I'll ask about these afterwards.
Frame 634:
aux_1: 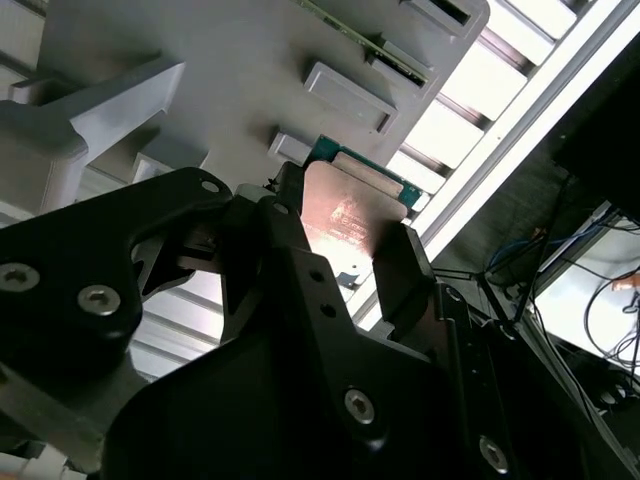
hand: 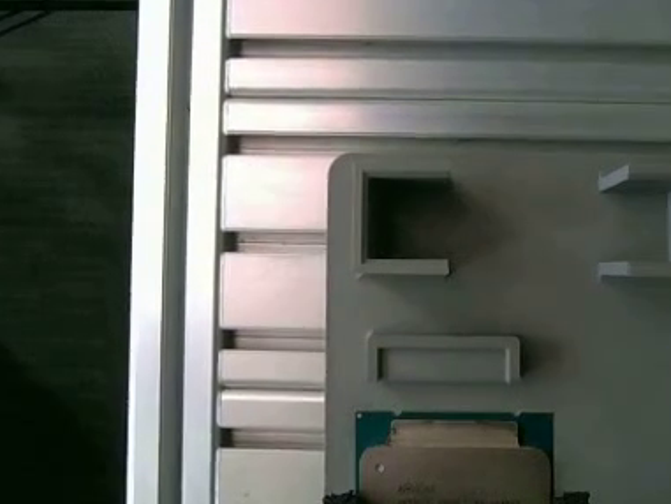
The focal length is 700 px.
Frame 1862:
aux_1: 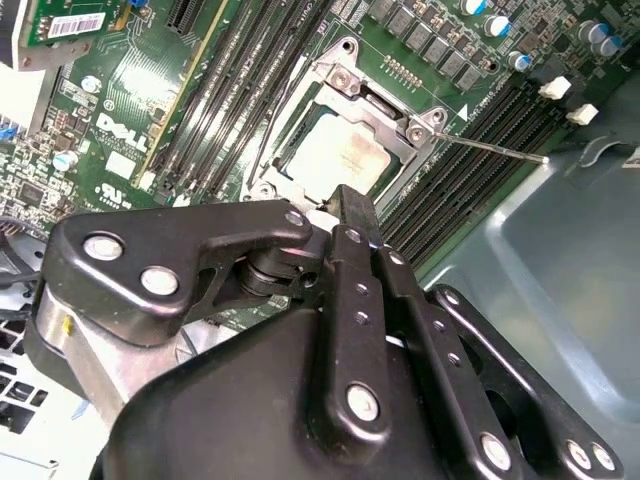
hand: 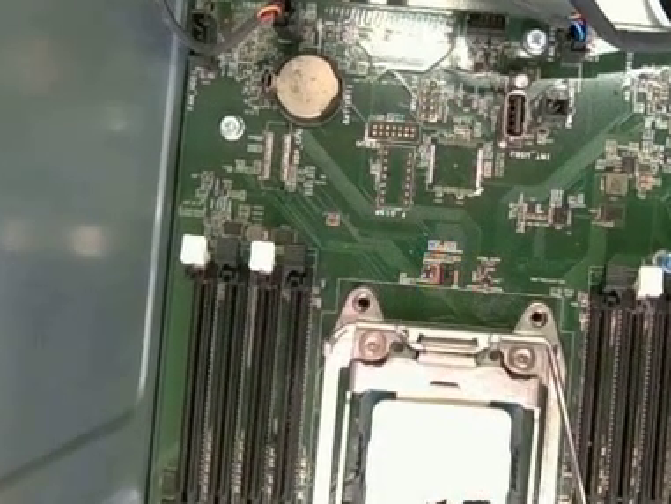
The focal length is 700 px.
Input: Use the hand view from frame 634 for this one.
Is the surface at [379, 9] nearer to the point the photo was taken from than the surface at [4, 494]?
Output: yes
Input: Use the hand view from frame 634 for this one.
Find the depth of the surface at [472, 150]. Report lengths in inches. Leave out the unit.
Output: 11.0
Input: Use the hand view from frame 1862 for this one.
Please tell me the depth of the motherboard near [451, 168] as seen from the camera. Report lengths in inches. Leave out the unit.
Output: 8.6
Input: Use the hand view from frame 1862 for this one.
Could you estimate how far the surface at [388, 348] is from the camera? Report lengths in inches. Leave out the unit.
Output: 8.5
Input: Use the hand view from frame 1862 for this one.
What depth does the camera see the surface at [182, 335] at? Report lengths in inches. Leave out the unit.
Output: 9.0
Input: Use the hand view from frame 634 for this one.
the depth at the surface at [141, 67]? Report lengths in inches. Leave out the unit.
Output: 11.7
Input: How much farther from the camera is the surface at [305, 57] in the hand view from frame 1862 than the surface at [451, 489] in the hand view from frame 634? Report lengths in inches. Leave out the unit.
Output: 2.6
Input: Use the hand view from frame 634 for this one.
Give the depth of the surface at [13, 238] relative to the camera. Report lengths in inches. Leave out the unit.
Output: 47.1
